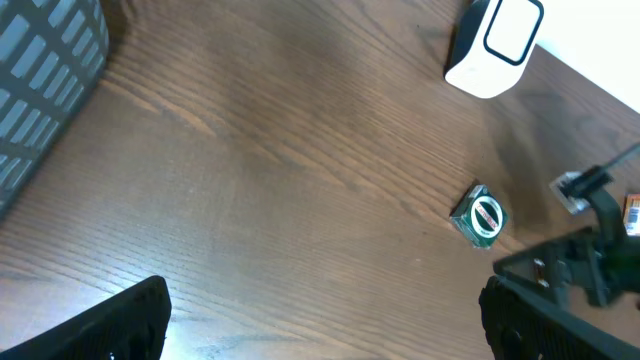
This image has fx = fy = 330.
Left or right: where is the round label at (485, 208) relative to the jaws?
right
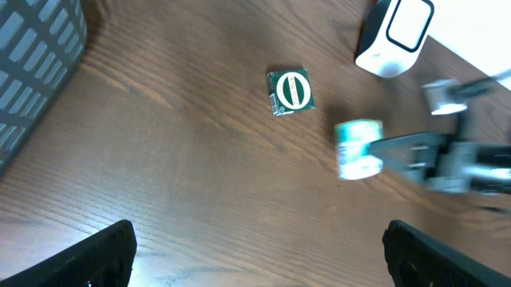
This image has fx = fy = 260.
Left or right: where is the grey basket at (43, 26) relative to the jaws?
left
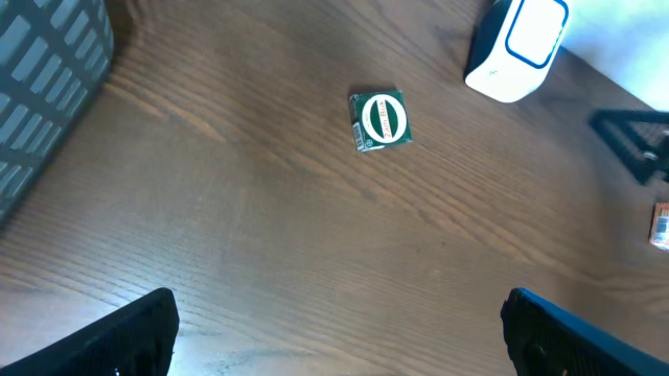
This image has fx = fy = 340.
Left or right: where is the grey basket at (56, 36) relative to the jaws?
left
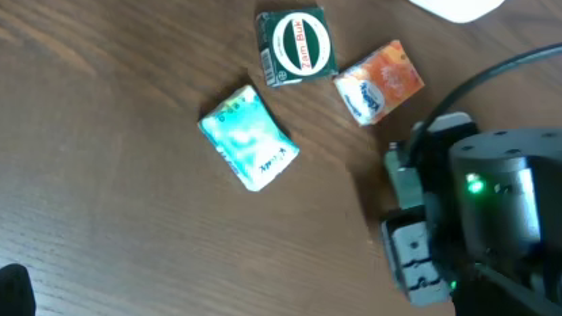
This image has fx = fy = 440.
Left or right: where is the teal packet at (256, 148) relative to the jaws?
right
